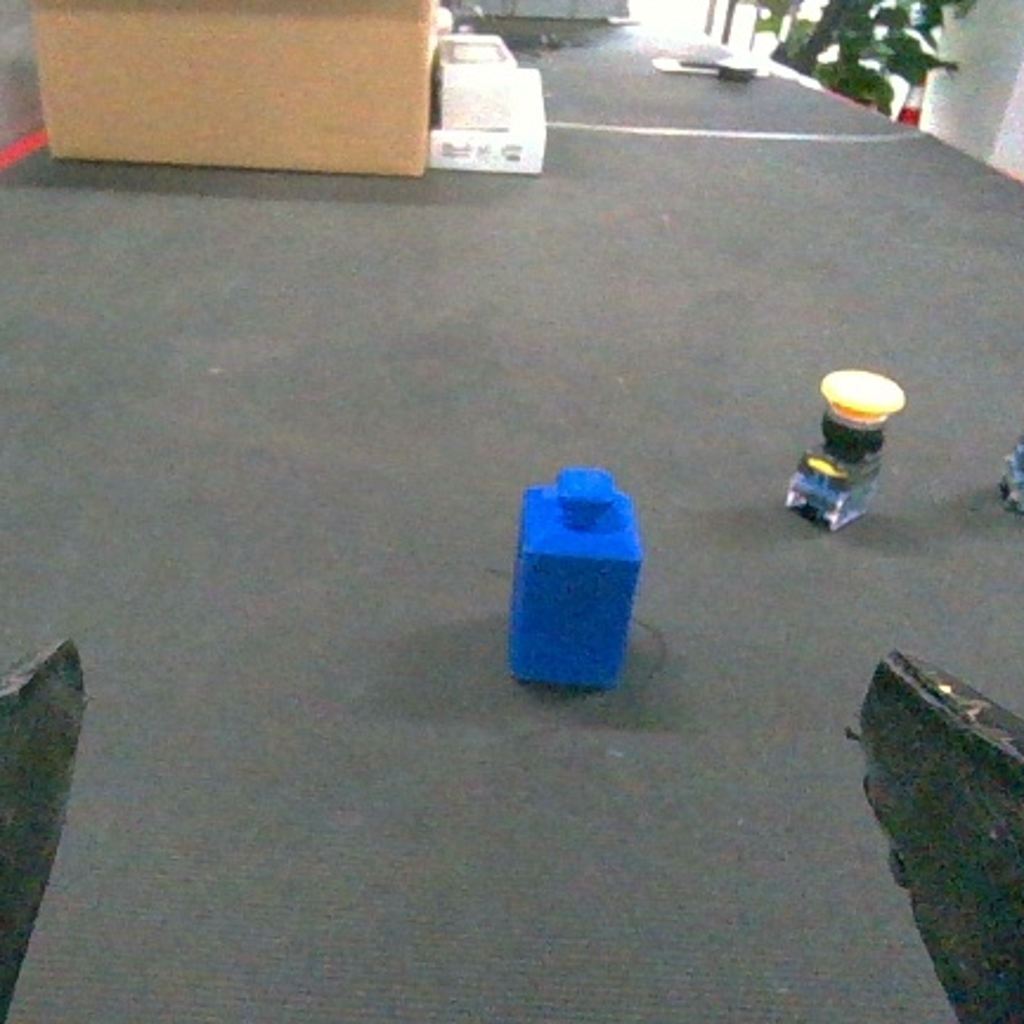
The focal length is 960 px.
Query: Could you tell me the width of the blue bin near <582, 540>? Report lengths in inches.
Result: Around 2 in, I'd say.
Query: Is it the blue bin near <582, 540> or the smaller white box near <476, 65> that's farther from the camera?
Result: That's the smaller white box.
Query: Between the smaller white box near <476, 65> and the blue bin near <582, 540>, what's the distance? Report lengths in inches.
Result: About 36 in.
